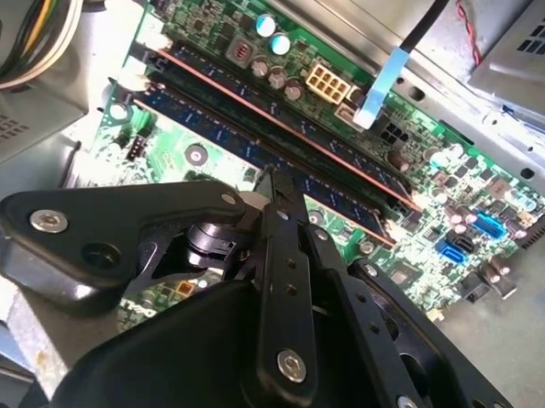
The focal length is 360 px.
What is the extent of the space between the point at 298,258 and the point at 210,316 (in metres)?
0.03

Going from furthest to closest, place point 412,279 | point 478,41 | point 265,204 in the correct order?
1. point 412,279
2. point 478,41
3. point 265,204

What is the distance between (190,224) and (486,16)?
6.90 inches

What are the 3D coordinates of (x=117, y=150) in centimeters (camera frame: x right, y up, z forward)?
(-8.2, 2.8, 19.0)

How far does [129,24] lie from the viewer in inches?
6.42

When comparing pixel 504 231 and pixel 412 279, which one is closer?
pixel 504 231

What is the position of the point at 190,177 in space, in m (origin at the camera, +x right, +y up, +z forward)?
(-0.045, 0.015, 0.198)

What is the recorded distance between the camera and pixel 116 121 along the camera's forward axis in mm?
183

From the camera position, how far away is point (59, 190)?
7.7cm

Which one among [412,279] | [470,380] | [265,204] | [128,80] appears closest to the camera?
[470,380]

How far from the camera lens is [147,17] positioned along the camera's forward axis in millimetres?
160

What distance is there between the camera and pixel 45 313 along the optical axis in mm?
62

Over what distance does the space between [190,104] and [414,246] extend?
15.3 cm

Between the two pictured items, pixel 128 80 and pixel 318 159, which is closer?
pixel 128 80

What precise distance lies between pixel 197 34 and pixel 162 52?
3.0 cm

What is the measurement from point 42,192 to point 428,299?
236 mm

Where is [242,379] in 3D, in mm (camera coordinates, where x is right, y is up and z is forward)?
(-5, -31, 63)

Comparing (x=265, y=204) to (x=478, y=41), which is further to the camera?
(x=478, y=41)

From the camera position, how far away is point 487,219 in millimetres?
207

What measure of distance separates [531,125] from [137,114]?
0.596 ft

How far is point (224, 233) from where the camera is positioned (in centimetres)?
10.7

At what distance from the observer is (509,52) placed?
0.17 m

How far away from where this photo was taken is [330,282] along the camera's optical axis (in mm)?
96
